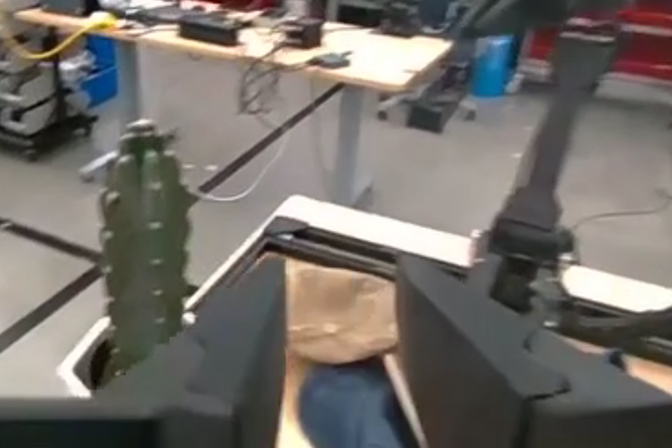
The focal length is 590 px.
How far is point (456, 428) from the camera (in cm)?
7.9
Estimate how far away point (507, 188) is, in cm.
324.5
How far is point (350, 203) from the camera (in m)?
2.83
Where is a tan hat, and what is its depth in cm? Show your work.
Position in the image: (341, 299)
Edge pixels: (341, 270), (341, 363)
Size in the image = 363 − 270 = 93 px
True size ≈ 10.5 cm
Distance from the camera = focal length × true size ÷ size in the image = 590 × 10.5 ÷ 93 = 66.6 cm
